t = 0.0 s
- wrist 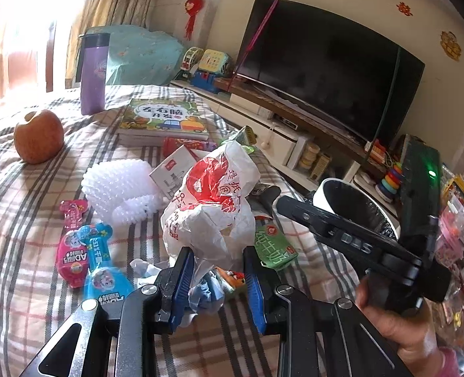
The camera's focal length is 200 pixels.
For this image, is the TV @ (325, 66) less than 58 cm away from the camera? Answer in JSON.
{"estimate": false}
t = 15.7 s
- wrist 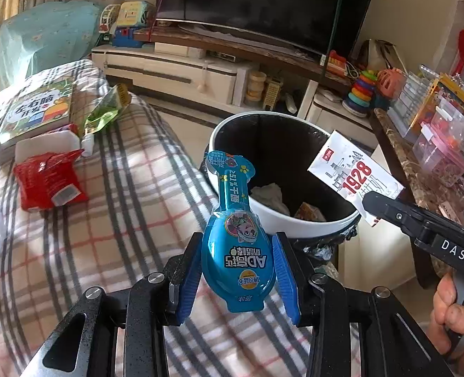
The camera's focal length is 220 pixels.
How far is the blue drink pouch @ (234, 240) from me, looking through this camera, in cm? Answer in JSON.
{"estimate_cm": 11.0}
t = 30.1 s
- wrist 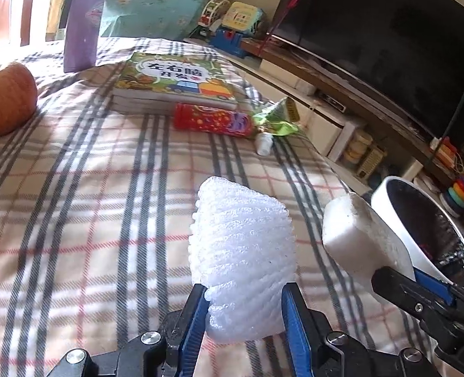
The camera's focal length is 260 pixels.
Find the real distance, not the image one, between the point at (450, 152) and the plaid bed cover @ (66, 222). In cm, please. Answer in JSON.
{"estimate_cm": 132.2}
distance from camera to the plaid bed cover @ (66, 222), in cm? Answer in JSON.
{"estimate_cm": 16.1}
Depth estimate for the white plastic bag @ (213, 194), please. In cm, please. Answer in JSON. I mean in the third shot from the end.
{"estimate_cm": 10.7}
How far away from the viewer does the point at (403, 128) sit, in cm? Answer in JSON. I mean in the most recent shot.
{"estimate_cm": 99.4}
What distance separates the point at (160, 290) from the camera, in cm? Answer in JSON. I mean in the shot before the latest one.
{"estimate_cm": 7.3}
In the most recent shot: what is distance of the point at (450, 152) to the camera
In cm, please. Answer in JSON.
{"estimate_cm": 85.8}
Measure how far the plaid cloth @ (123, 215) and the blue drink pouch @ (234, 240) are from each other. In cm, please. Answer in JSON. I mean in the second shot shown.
{"estimate_cm": 12.8}
